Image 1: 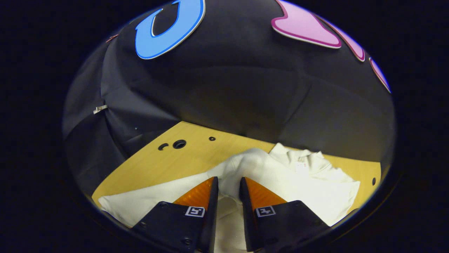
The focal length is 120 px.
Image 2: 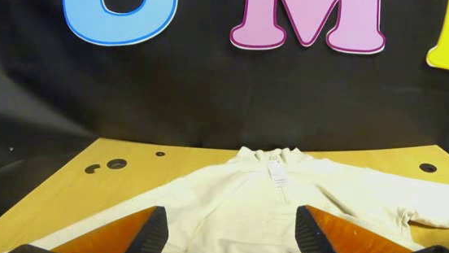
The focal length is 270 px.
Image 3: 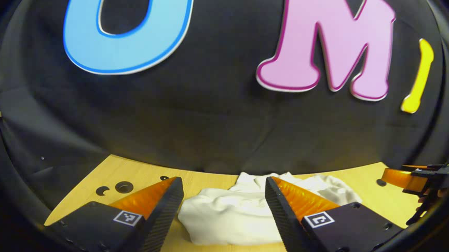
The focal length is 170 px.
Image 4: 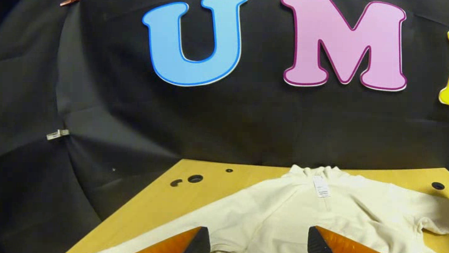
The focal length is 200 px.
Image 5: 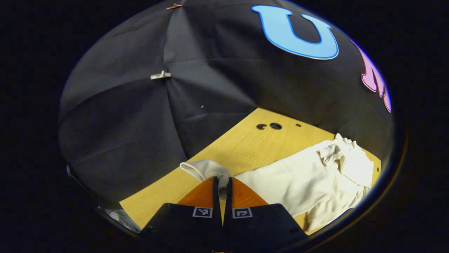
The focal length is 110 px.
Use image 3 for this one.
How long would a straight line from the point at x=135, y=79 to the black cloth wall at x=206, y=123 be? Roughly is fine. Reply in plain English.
The distance separating the point at x=135, y=79 and the black cloth wall at x=206, y=123 is roughly 172 millimetres.
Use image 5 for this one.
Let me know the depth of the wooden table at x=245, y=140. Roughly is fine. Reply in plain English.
The depth of the wooden table at x=245, y=140 is 376 millimetres.
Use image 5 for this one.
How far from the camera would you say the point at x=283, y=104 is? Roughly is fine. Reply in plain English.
From the lens, the point at x=283, y=104 is about 460 millimetres away.
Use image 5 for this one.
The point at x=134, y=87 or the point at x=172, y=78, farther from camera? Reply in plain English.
Comparing how far the point at x=134, y=87 and the point at x=172, y=78 are from the camera, the farther is the point at x=172, y=78.
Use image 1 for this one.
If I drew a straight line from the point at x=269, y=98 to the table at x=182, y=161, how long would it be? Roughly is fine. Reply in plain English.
A straight line from the point at x=269, y=98 to the table at x=182, y=161 would be 293 millimetres long.
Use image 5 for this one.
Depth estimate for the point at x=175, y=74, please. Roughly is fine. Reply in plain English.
The depth at the point at x=175, y=74 is 456 millimetres.
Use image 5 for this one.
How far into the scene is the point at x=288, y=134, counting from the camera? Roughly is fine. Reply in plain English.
The point at x=288, y=134 sits 394 millimetres from the camera.
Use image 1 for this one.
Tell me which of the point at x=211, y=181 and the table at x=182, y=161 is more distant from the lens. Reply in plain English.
Of the pair the point at x=211, y=181 and the table at x=182, y=161, the one farther out is the table at x=182, y=161.
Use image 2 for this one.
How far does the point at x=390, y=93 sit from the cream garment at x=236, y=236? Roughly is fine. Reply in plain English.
The vector from the cream garment at x=236, y=236 to the point at x=390, y=93 has a length of 501 millimetres.
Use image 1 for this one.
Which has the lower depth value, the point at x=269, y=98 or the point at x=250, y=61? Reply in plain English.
Between the point at x=269, y=98 and the point at x=250, y=61, the one more in the foreground is the point at x=250, y=61.
